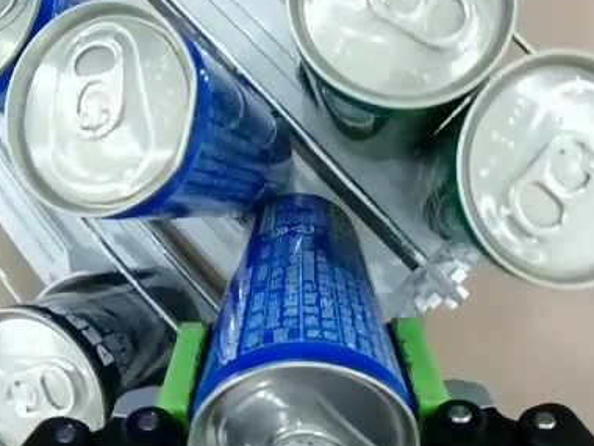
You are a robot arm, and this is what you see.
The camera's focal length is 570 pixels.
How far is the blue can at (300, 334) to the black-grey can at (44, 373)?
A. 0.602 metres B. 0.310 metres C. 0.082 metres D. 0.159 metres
C
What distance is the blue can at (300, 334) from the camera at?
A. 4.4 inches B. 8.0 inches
A
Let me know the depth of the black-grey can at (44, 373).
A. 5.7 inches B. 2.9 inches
A
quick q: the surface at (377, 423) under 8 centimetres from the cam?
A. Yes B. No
B
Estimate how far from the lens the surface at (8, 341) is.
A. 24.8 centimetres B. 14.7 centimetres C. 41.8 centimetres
B
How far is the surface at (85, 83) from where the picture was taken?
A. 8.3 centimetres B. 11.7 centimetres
B
